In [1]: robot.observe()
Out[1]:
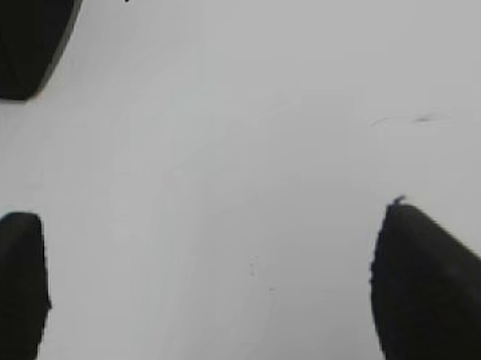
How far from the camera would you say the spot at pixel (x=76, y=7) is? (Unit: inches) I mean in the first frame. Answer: Approximately 17.4 inches.
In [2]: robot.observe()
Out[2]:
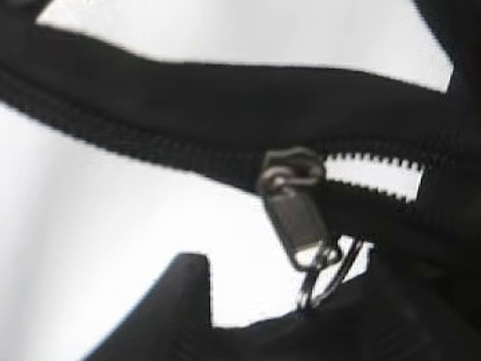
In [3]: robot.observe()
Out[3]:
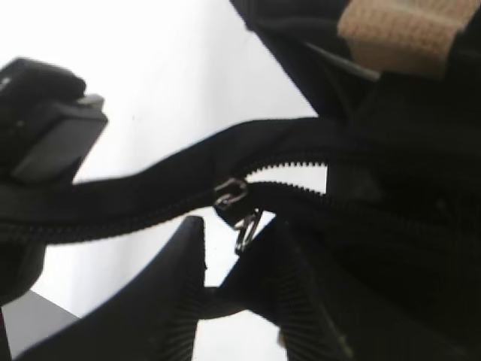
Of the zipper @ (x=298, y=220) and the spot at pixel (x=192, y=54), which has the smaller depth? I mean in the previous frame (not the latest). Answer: The zipper @ (x=298, y=220) is nearer.
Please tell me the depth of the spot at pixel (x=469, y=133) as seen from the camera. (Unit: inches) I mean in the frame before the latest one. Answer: The spot at pixel (x=469, y=133) sits about 4.3 inches away.
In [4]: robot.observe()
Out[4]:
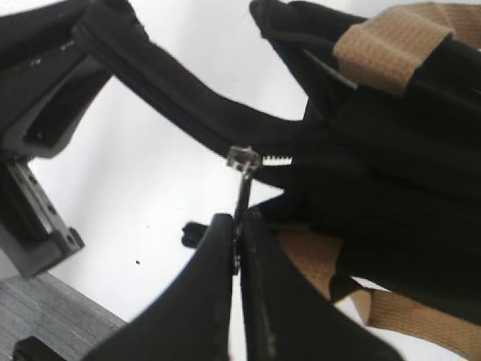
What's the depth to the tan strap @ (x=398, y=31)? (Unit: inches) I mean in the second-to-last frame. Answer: Somewhere near 3.5 inches.
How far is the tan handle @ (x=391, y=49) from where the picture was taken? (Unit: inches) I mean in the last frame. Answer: Its depth is about 4.8 inches.
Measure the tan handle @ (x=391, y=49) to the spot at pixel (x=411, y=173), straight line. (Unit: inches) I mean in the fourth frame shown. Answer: That's roughly 1.6 inches.
